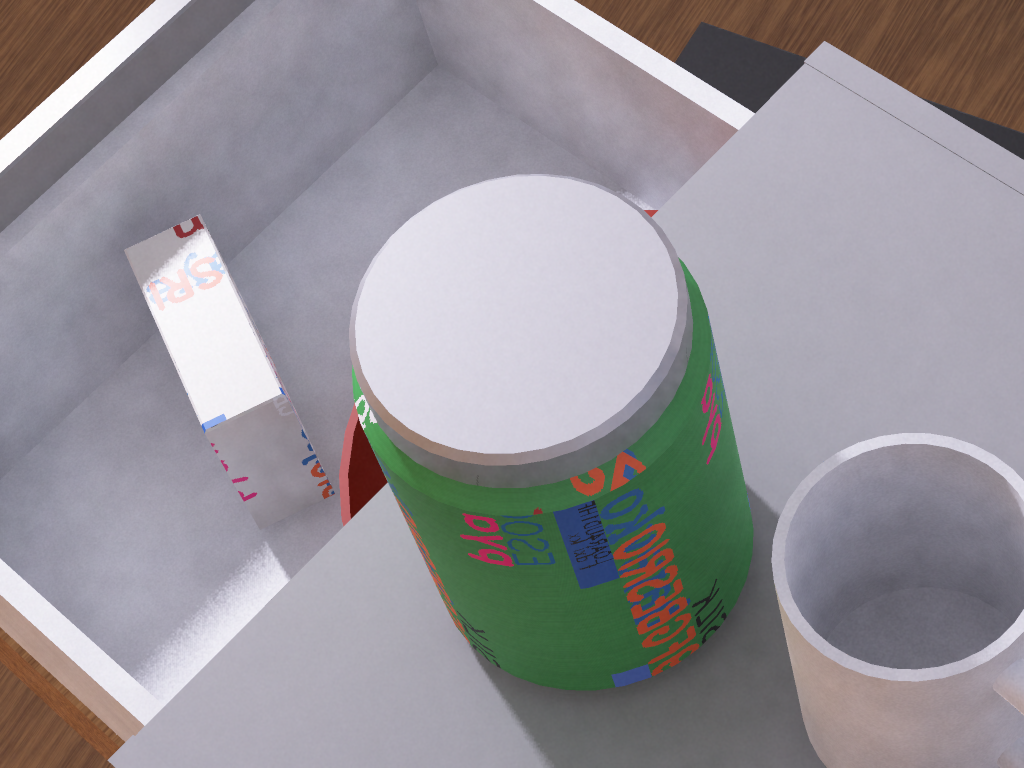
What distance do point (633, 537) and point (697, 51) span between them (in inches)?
27.67

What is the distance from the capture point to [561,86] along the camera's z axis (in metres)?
0.895

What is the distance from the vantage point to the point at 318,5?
2.935 ft

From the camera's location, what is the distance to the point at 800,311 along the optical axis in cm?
73.7

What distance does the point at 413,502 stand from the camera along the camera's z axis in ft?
2.024

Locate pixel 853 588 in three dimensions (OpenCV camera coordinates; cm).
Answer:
(9.0, 5.4, 67.1)

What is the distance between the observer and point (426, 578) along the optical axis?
71.4cm

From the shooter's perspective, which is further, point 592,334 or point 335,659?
point 335,659

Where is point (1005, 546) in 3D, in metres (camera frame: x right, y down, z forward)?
(0.123, 0.041, 0.637)

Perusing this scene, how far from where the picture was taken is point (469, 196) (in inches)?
24.47

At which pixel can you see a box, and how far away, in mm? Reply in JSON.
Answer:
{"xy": [228, 372], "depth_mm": 829}

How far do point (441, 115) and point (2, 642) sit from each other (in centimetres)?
25.3

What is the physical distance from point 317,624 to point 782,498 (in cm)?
13.4

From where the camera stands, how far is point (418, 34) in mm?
948

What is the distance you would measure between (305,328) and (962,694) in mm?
382

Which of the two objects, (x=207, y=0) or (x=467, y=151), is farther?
(x=467, y=151)

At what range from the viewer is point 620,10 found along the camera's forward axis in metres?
2.371

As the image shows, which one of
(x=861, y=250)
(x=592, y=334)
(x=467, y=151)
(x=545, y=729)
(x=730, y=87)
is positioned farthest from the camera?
(x=730, y=87)
